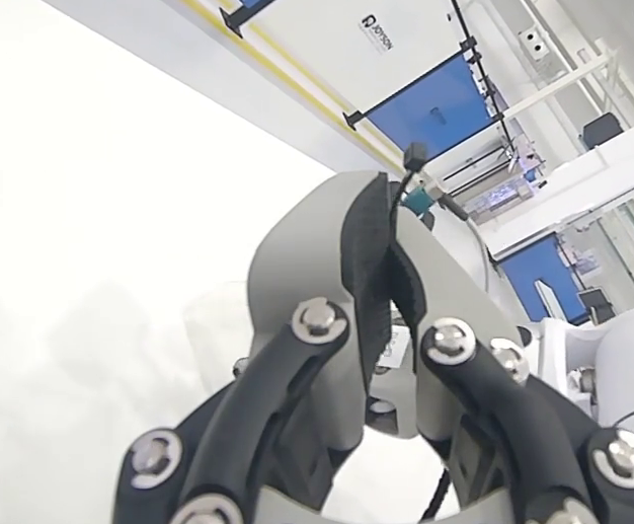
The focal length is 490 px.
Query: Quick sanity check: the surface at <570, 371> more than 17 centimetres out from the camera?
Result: Yes
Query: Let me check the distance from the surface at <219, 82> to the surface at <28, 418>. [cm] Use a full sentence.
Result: The distance of the surface at <219, 82> from the surface at <28, 418> is about 220.0 centimetres.
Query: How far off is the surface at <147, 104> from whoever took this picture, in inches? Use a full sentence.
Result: From where the picture was taken, the surface at <147, 104> is about 18.0 inches away.
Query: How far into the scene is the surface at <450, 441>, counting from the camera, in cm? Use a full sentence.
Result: The z-distance from the camera to the surface at <450, 441> is 9.0 centimetres.
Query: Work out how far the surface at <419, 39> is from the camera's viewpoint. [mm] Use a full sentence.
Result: In this image, the depth of the surface at <419, 39> is roughly 3113 millimetres.
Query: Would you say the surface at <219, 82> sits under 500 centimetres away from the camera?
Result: Yes
